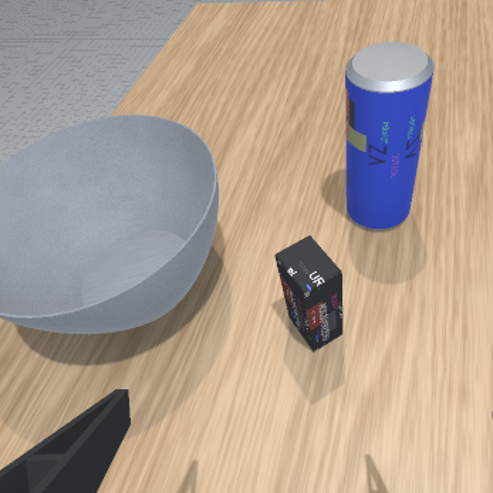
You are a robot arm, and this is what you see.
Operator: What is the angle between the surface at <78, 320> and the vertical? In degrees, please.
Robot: 11
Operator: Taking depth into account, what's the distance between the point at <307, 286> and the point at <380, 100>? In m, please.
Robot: 0.120
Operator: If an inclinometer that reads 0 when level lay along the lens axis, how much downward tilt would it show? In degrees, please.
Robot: 50
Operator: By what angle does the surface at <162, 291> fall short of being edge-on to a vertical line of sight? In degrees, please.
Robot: 18
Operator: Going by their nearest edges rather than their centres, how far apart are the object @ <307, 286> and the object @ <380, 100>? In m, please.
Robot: 0.077
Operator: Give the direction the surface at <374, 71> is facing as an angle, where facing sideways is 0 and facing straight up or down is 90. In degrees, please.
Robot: 89
